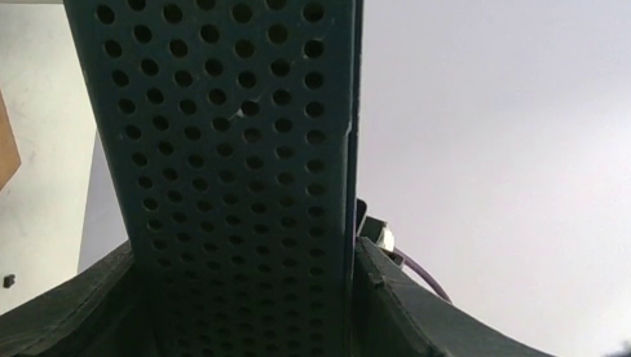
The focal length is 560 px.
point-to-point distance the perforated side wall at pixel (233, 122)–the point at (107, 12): 26mm.
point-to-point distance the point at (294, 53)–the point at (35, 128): 604mm.
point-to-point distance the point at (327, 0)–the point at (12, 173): 557mm.
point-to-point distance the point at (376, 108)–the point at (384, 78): 47mm.
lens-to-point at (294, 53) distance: 85mm.
